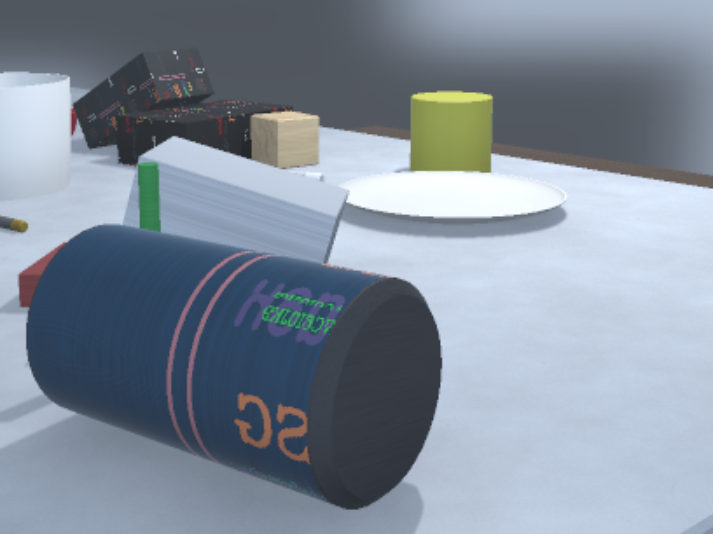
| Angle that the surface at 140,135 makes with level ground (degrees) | 90 |
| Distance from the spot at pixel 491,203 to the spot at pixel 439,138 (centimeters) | 9.2 |
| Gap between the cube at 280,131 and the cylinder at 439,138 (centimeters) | 7.8 |
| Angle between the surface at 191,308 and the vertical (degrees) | 43 |
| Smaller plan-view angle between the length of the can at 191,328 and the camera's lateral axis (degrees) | 34 |
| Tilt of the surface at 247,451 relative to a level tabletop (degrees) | 67 |
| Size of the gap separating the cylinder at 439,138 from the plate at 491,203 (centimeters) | 1.4 |
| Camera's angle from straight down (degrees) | 74 |
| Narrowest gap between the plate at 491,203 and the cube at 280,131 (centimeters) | 10.6 |
